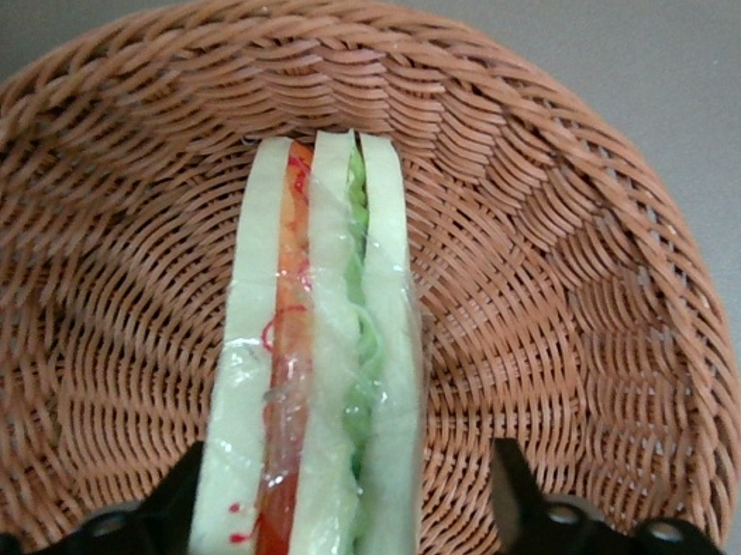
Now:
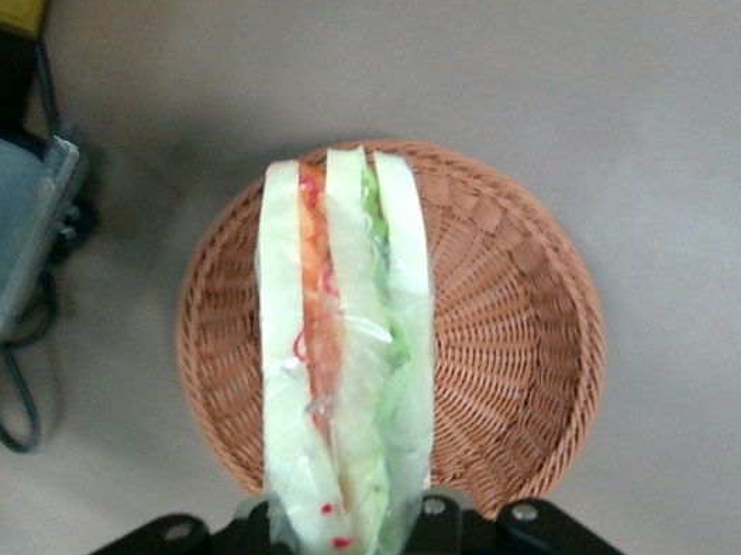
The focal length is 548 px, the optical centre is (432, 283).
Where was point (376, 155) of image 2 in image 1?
moved
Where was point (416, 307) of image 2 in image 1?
moved
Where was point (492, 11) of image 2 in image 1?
out of view
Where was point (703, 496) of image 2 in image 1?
out of view
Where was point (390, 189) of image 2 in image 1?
moved
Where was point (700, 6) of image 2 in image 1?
out of view
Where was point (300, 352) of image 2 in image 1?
moved
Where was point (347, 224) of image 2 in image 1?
moved
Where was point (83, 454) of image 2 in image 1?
out of view
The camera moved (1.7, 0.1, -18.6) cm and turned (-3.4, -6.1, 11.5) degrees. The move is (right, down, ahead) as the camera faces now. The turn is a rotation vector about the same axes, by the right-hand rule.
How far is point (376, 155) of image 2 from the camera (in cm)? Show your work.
Match in image 1: it moved, so can't triangulate
Depth by eye ≈ 12.7 cm
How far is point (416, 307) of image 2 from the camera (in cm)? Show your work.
Match in image 1: it moved, so can't triangulate
Depth by eye ≈ 11.4 cm
